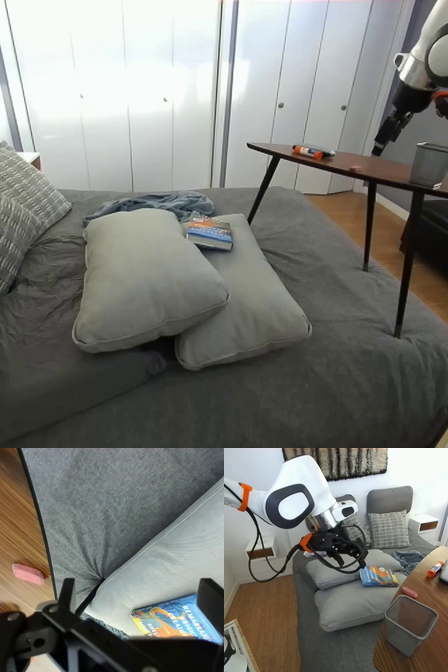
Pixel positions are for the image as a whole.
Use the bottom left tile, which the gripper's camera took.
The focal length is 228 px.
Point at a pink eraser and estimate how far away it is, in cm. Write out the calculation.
Position in the image: (27, 574)
Edges: (12, 568), (44, 580)
Apparent span = √((44 - 12)² + (580 - 568)²) = 34 px
Actual span ≈ 5.3 cm
Depth = focal length · actual span / apparent span = 228 · 5.3 / 34 = 35.5 cm
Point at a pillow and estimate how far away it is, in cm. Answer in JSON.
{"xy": [174, 572], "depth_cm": 63.4}
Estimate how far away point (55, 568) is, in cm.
100.4
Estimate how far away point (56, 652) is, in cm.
11.6
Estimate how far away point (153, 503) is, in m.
0.723
